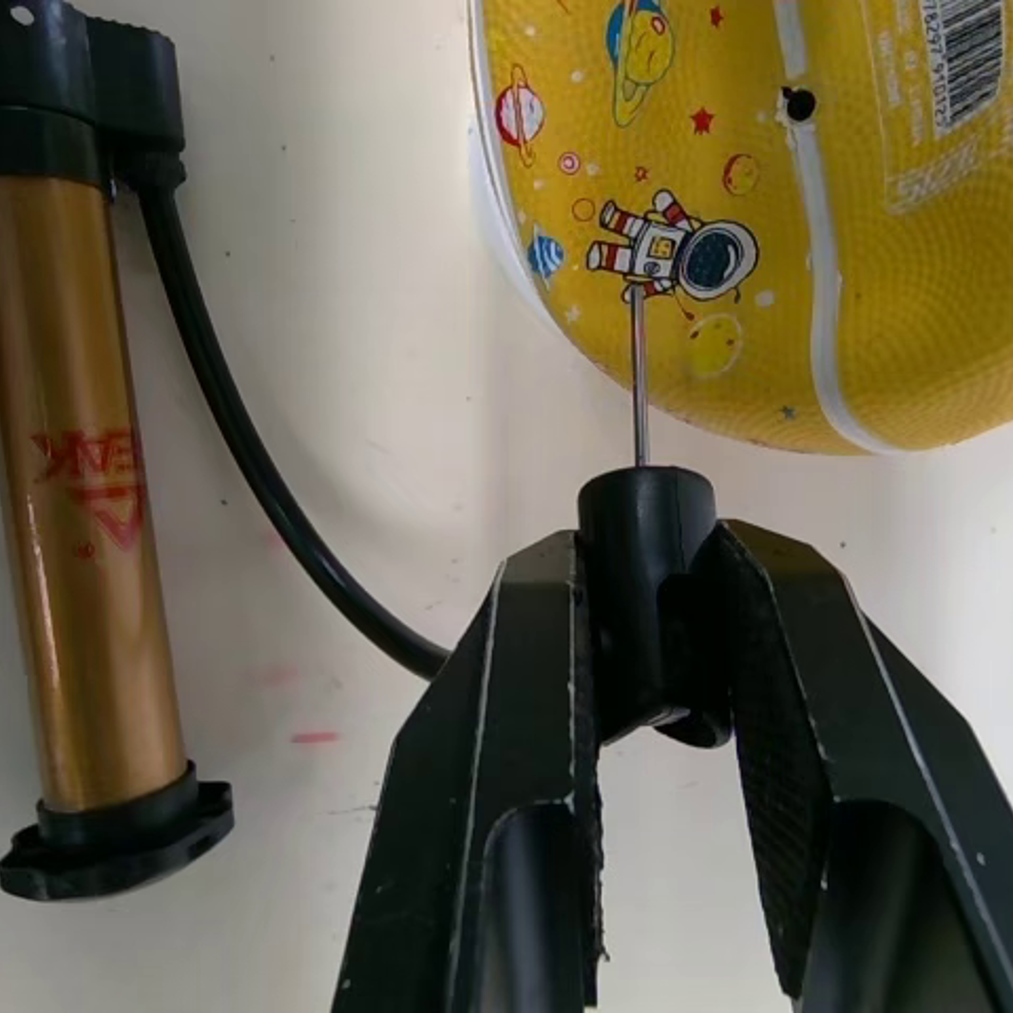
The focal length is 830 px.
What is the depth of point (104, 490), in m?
0.154
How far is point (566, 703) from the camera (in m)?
0.067
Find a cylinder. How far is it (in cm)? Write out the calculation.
Position in the image: (41, 233)
Edge pixels: (32, 178), (118, 805)
Span in pixels = √((118 - 32)² + (805 - 178)²) = 633 px
True span ≈ 11.6 cm
Depth = focal length · true span / span in pixels = 830 · 11.6 / 633 = 15.2 cm
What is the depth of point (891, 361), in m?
0.142
